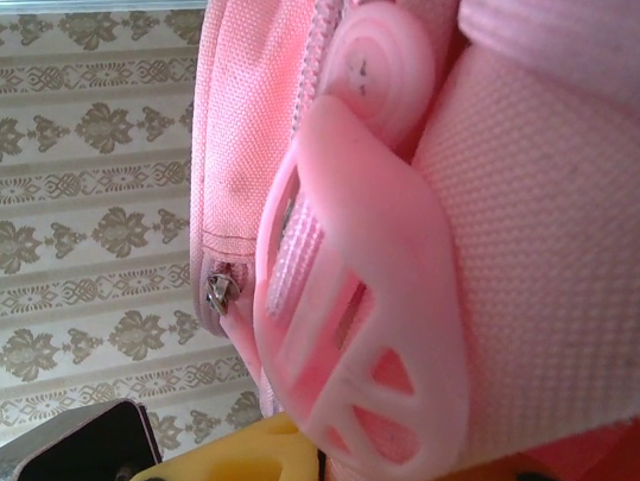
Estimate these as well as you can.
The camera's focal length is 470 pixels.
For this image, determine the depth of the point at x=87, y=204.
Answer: 62.3 centimeters.
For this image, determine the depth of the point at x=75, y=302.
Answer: 61.7 centimeters.
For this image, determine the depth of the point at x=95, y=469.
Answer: 12.2 centimeters.
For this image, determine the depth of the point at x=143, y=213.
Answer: 63.7 centimeters.
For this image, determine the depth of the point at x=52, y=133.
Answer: 61.7 centimeters.
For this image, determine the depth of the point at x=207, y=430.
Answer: 64.5 centimeters.
